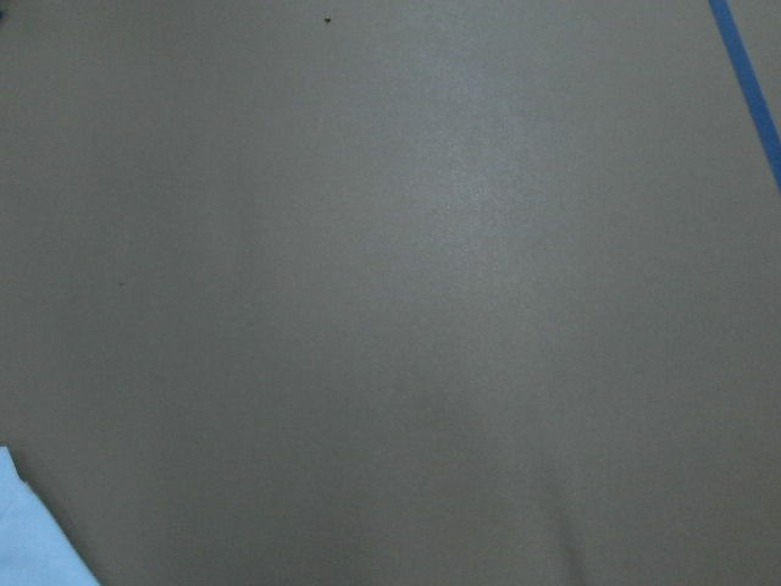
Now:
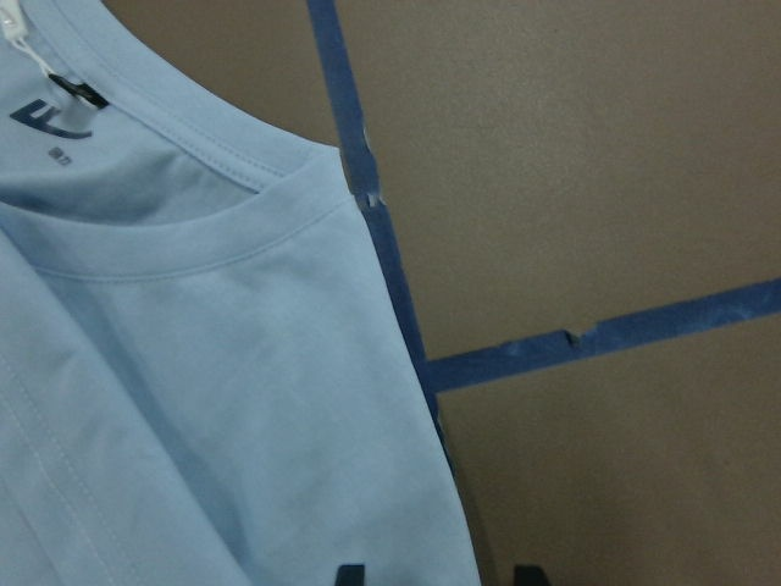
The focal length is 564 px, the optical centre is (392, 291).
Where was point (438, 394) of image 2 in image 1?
out of view
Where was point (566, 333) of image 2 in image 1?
out of view
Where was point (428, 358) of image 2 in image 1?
out of view
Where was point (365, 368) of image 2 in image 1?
out of view
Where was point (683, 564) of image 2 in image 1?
out of view
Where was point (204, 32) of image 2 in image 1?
out of view
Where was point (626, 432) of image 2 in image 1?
out of view
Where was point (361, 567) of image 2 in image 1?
out of view
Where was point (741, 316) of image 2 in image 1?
out of view
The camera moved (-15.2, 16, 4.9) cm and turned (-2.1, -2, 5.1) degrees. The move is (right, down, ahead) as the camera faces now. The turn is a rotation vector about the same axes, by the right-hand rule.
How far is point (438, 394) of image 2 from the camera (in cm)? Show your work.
In image 1: out of view, so can't triangulate
Estimated depth ≈ 16.9 cm
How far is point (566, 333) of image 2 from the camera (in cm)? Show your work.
In image 1: out of view, so can't triangulate
Estimated depth ≈ 17.1 cm
